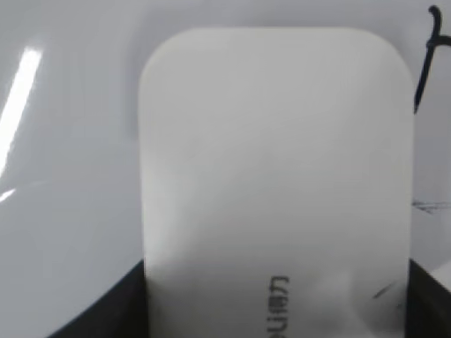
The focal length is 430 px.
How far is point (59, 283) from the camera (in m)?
0.136
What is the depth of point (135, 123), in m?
0.124
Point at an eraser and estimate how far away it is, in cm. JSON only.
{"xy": [277, 153], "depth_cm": 9.6}
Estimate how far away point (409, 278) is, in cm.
10.1
